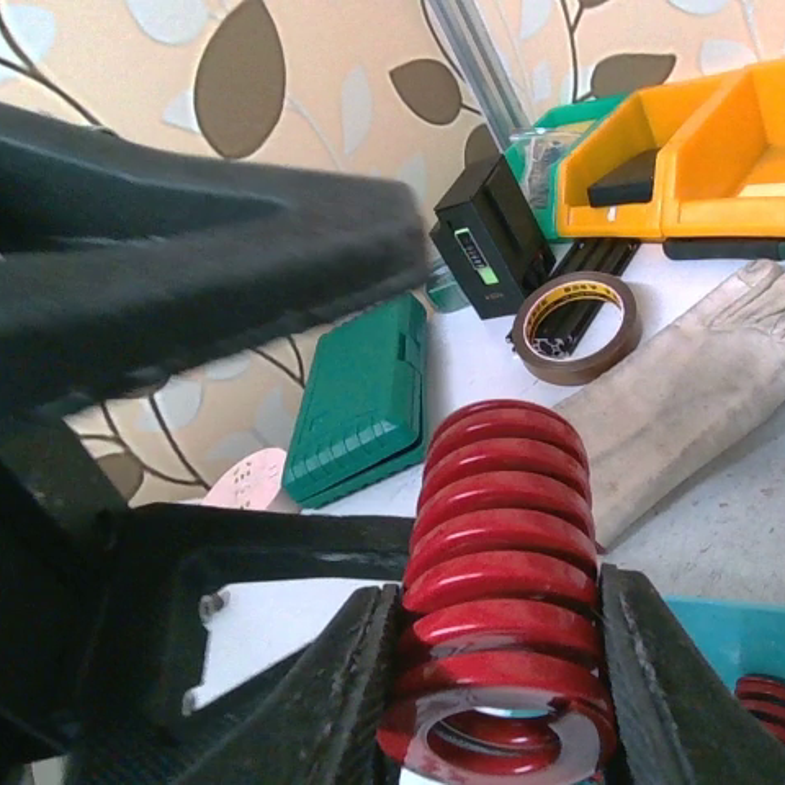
How far off are the gripper fingertips from the work glove? (in inches) No need to be exact.
13

Tell me which way, left or right, the TCP should go for the tape roll @ (571, 287).
right

Determine if the end effector, advanced 20 inches along its pointing direction, would still be short of the tape roll @ (571, 287).
no

What is the depth value of the large red spring @ (502, 699)? (in inches) No need to be exact.
3

